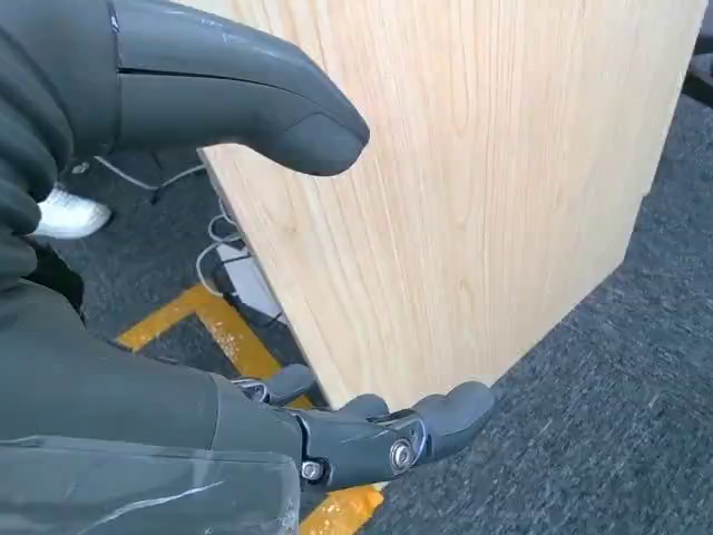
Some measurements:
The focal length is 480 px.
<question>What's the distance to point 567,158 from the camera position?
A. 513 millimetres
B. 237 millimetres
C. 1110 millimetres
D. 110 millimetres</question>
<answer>A</answer>
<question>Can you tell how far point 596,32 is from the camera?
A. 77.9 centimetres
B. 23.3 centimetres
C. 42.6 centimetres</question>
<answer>C</answer>
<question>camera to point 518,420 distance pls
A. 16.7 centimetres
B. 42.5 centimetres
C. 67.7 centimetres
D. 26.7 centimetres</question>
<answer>C</answer>
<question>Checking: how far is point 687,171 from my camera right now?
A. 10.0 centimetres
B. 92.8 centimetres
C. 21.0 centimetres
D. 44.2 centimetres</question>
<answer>B</answer>
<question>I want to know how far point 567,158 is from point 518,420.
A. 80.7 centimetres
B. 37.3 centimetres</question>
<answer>B</answer>
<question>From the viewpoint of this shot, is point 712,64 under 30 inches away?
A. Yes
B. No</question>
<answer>B</answer>
